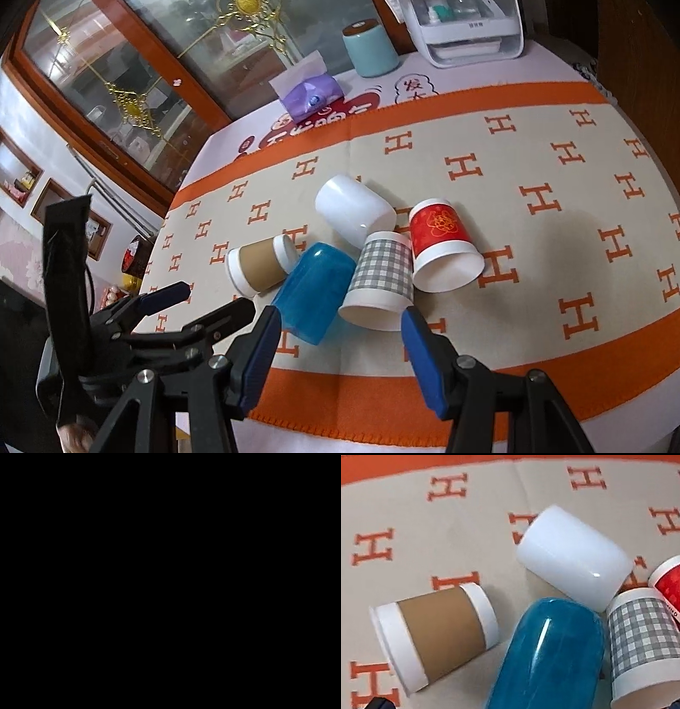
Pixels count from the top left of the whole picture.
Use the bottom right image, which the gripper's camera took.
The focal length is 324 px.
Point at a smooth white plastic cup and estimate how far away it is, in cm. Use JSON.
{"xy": [571, 556], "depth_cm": 26.4}
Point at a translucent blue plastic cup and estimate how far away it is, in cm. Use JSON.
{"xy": [548, 674], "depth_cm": 21.4}
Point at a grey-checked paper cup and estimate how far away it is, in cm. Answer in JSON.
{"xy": [650, 653], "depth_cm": 21.3}
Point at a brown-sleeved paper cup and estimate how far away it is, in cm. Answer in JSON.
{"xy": [435, 638], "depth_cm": 22.4}
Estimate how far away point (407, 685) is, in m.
0.214
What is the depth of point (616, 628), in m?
0.245
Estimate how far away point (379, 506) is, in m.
0.340
